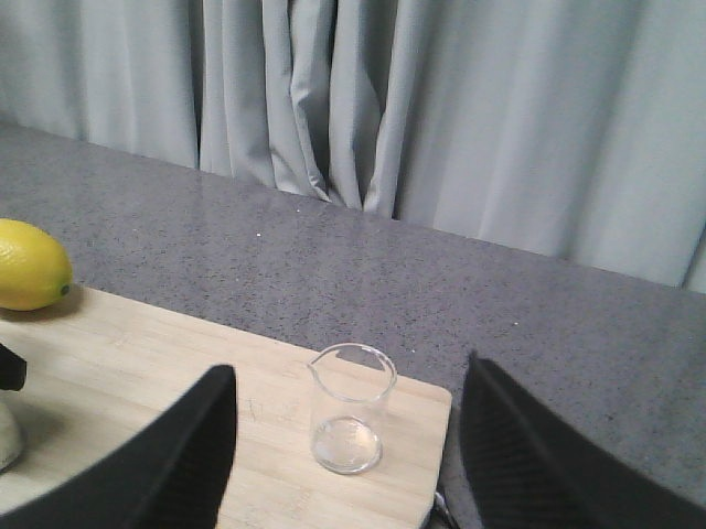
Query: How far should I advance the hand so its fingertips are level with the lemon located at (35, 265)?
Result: roughly 265 millimetres
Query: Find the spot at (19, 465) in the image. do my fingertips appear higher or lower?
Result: higher
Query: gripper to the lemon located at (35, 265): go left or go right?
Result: left
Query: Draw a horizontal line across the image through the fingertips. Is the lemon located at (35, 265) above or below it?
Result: above
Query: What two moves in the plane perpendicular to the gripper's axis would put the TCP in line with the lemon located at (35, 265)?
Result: left 225 millimetres; down 74 millimetres
